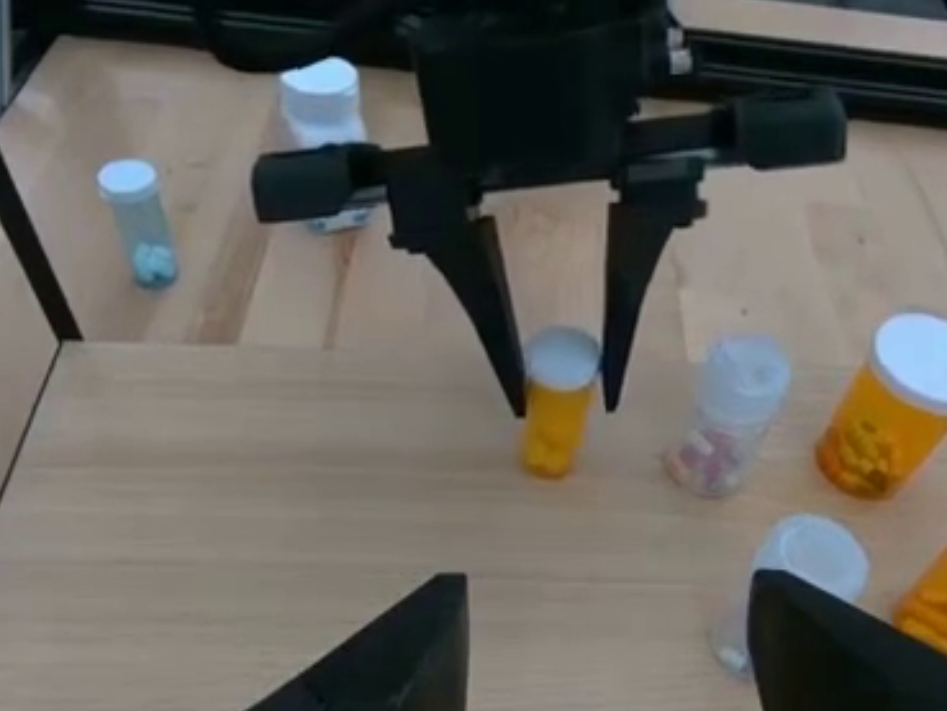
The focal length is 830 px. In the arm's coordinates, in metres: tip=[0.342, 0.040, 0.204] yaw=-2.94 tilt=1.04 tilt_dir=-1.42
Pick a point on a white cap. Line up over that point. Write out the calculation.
White cap: pixel (930, 363)
Spot straight below the gripper: below the image
Error right in the image ≈ 0.145 m
Error up in the image ≈ 0.164 m
Image right, in the arm's axes = (cos(yaw), sin(yaw)) = (cos(-2.94), sin(-2.94)) = (-0.980, -0.200)
Image up, in the arm's axes = (-sin(yaw), cos(yaw)) = (0.200, -0.980)
Move = error right × image right + error up × image up = 0.145 × (-0.980, -0.200) + 0.164 × (0.200, -0.980) = (-0.109, -0.190) m
Target = tip + move = (0.342, 0.040) + (-0.109, -0.190) = (0.233, -0.150) m
Length of the move = √((-0.109)² + (-0.190)²) = 0.219 m
Lined up already (within 0.02 m)? 0.219 ≥ 0.02, so no
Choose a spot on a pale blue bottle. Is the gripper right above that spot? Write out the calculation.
Pale blue bottle: pixel (127, 178)
Spot straight below the gripper: below the image
Error right in the image ≈ -0.194 m
Error up in the image ≈ 0.300 m
Image right, in the arm's axes = (cos(yaw), sin(yaw)) = (cos(-2.94), sin(-2.94)) = (-0.980, -0.200)
Image up, in the arm's axes = (-sin(yaw), cos(yaw)) = (0.200, -0.980)
Move = error right × image right + error up × image up = -0.194 × (-0.980, -0.200) + 0.300 × (0.200, -0.980) = (0.250, -0.255) m
Target = tip + move = (0.342, 0.040) + (0.250, -0.255) = (0.592, -0.215) m
Length of the move = √(0.250² + (-0.255)²) = 0.357 m
Lined up (within 0.02 m)? 0.357 ≥ 0.02, so no
